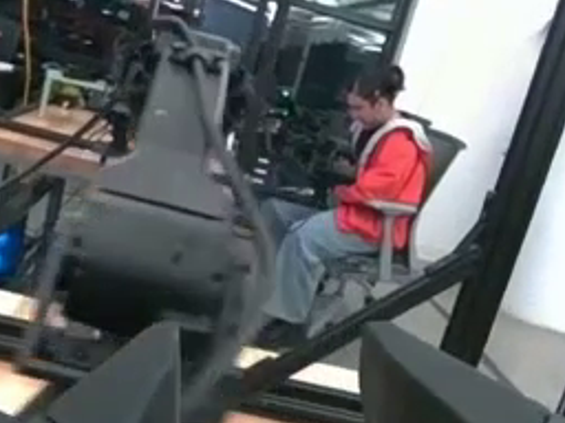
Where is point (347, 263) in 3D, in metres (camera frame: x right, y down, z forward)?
(0.247, 0.207, 2.856)

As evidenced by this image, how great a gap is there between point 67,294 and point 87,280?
0.036 feet

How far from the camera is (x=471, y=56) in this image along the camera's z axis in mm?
4390

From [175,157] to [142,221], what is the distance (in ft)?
0.173

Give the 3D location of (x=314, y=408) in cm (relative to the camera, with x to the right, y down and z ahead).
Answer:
(3.3, 21.8, 79.0)

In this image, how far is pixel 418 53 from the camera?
4.417 metres

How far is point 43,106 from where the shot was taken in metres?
2.306

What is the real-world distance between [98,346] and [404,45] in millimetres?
4356

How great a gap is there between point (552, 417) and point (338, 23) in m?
4.560

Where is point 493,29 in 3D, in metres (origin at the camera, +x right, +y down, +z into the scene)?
(1.220, -1.064, 4.375)

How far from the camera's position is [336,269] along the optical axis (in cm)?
289.5

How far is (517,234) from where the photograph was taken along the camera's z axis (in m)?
0.757

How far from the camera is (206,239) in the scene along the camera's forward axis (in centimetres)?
30.7

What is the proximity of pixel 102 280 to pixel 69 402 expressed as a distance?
0.215m

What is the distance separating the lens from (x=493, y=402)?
8.0cm

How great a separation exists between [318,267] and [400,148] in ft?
1.893

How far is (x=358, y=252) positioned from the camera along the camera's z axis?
280.7 cm

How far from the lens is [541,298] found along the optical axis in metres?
3.886
